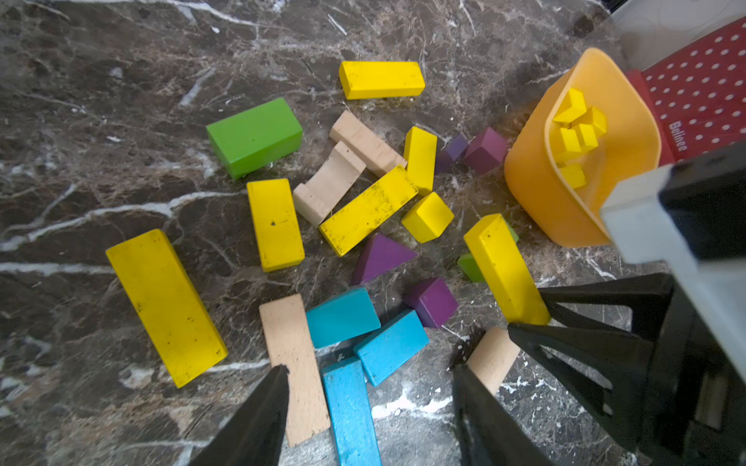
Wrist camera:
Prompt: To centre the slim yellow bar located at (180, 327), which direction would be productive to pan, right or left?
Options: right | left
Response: left

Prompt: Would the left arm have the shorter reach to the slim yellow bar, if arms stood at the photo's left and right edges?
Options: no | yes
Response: yes

